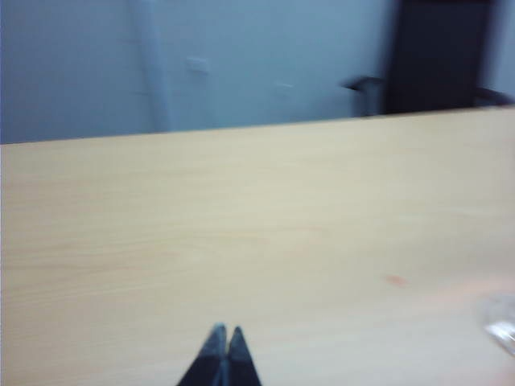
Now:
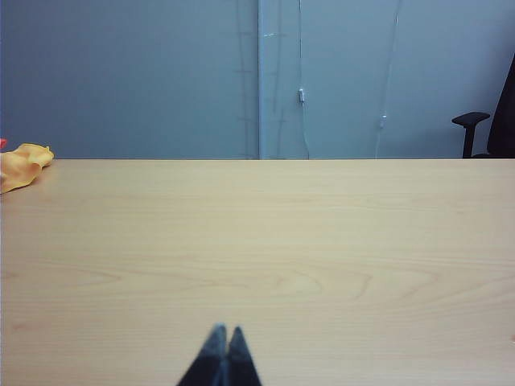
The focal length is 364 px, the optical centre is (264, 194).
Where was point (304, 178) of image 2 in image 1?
[197, 149]
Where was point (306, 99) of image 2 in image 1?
[205, 69]
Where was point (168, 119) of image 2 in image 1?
[53, 98]
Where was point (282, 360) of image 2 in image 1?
[166, 335]
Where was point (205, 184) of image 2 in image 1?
[87, 165]
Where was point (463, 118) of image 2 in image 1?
[354, 82]
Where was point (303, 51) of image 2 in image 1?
[197, 19]
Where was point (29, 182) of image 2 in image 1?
out of view
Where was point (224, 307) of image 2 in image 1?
[104, 292]
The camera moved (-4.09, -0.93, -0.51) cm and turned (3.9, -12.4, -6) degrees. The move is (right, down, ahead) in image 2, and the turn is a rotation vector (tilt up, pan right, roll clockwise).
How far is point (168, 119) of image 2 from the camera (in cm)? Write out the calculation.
In image 1: (53, 98)
Lens distortion: small
Without the rotation = (53, 98) rotated by (-3.9, 12.4, 6) degrees = (159, 116)
Disparity in x = 159 - 168 = -9 px, too small to triangulate
Estimated depth ~ 183.2 cm
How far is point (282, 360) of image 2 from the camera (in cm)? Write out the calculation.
In image 1: (166, 335)
Lens distortion: small
Without the rotation = (166, 335) rotated by (-3.9, 12.4, 6) degrees = (230, 351)
Disparity in x = 230 - 282 = -52 px
Pixels from centre = 230 - 264 = -34 px
Depth = (focal length * move right - pixels from centre * move ahead) / disparity = (364 * (-4.09) - (-34) * (-0.51)) / (-52) = (-1488.76 - 17.34) / (-52) = -1506.1 / (-52) = 29.0 cm
